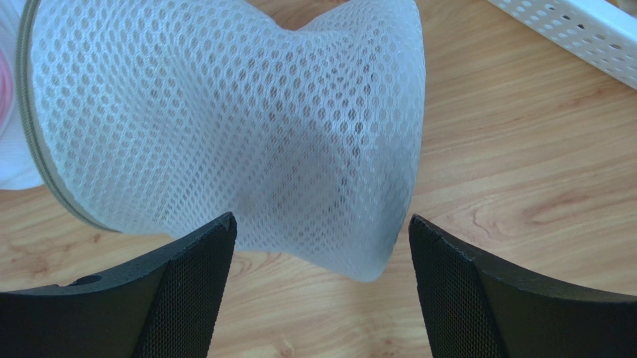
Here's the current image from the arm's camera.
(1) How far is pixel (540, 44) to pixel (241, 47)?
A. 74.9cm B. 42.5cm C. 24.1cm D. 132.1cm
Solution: C
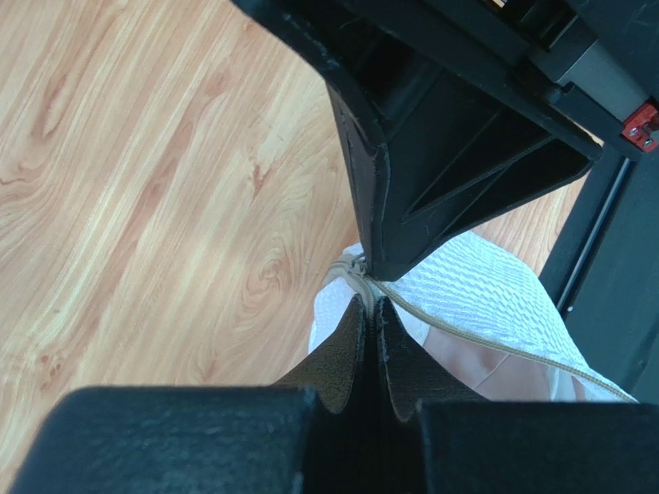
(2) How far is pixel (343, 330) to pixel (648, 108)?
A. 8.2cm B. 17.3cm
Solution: A
